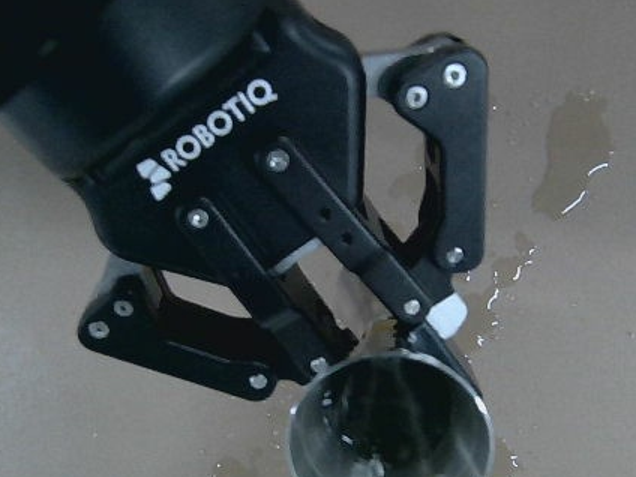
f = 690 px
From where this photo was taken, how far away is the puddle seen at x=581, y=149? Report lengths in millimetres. 344 millimetres
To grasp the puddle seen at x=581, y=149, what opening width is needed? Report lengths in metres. 0.032 metres
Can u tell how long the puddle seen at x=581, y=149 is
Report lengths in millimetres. 61 millimetres
